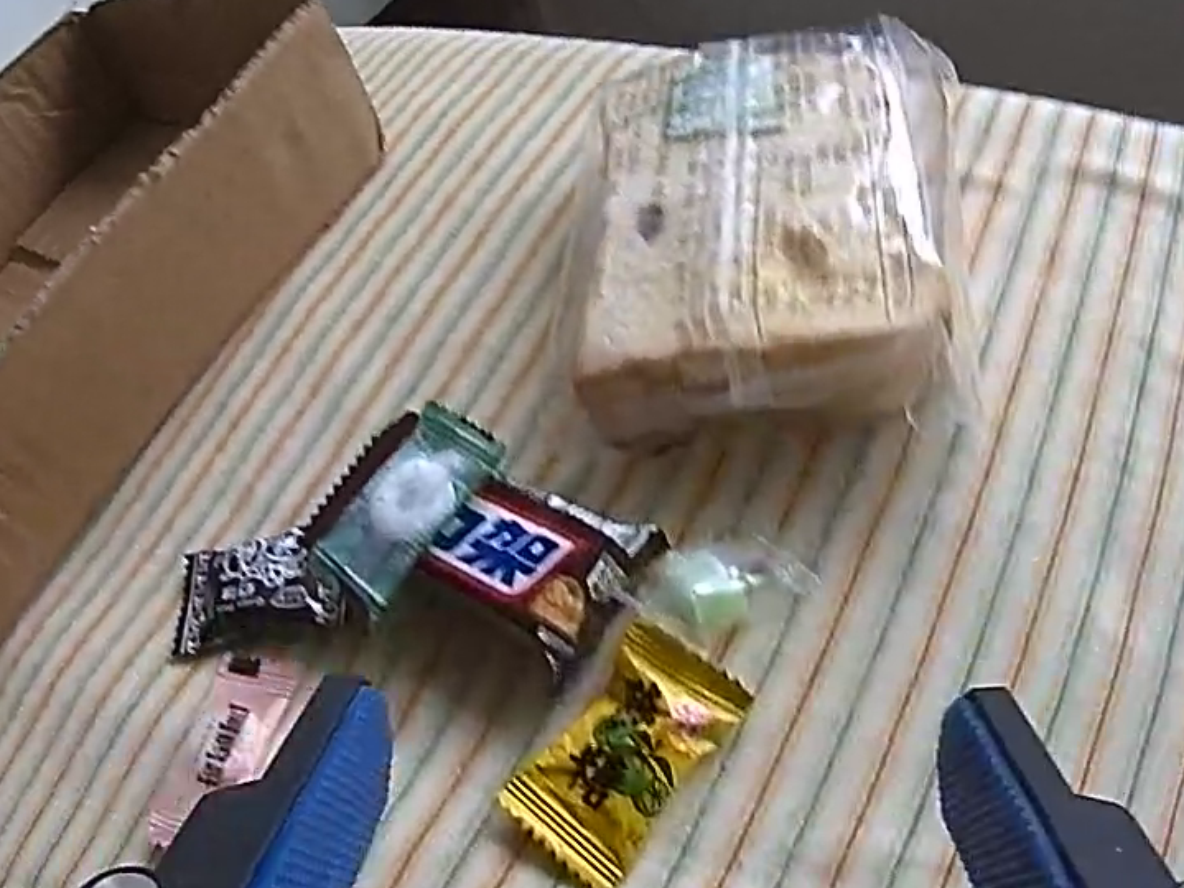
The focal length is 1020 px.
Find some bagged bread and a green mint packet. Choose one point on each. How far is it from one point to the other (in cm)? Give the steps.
Bagged bread: pixel (763, 241), depth ~ 20.3 cm
Green mint packet: pixel (387, 508), depth ~ 20.8 cm
Gap across the image ~ 9.5 cm
Depth gap = 20.8 - 20.3 = 0.5 cm
Straight-line distance = sqrt(gap across the image**2 + depth gap**2) = sqrt(9.5**2 + 0.5**2) = 9.5 cm
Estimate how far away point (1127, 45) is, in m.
0.601
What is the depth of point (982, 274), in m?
0.239
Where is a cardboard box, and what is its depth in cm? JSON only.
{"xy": [86, 196], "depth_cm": 35.3}
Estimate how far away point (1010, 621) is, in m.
0.189
